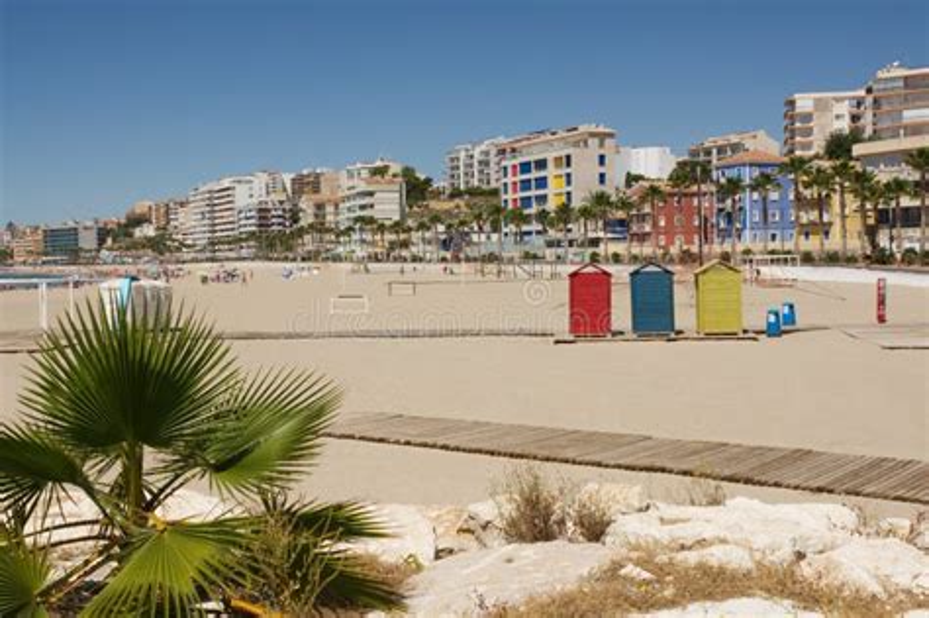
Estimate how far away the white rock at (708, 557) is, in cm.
470.3
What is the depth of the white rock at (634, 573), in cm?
450.0
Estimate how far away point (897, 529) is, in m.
5.742
